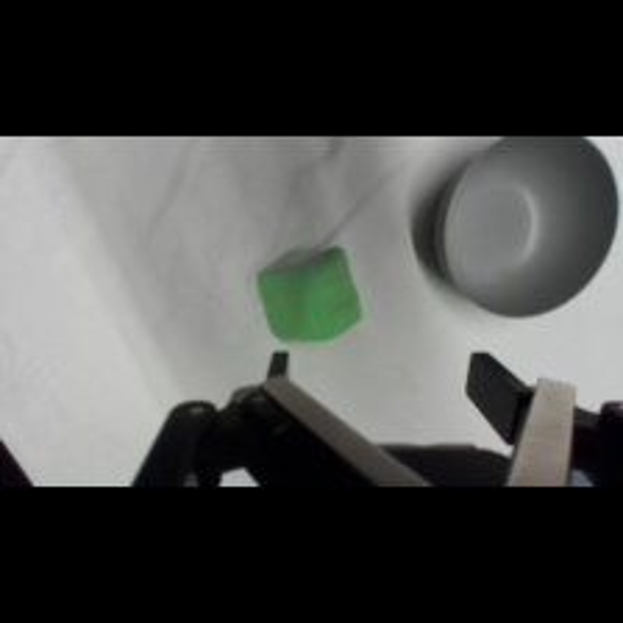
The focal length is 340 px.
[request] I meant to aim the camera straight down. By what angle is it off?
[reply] About 15°
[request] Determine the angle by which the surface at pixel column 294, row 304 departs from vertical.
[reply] About 52°
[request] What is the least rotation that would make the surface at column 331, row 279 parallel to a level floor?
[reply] About 40°
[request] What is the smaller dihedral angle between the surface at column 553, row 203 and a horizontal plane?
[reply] About 49°
